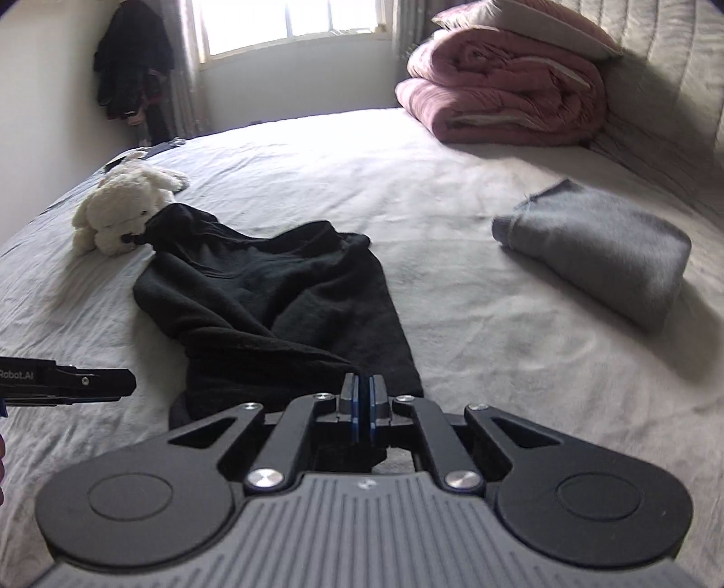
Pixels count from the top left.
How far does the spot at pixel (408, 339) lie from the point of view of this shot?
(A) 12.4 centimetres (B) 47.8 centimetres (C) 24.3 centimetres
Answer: C
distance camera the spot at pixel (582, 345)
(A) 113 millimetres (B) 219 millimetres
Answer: B
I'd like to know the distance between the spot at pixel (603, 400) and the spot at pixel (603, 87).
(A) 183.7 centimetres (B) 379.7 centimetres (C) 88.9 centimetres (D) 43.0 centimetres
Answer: C
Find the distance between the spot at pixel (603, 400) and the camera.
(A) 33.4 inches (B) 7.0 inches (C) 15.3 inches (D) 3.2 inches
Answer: B
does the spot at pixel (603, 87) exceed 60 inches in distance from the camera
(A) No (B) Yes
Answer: A
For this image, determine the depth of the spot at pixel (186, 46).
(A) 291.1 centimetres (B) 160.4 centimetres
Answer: B
